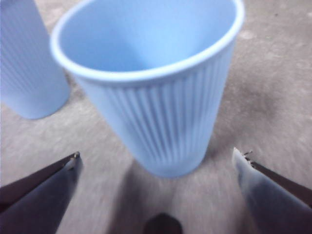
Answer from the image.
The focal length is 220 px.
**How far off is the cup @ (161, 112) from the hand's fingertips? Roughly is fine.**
Approximately 5 cm.

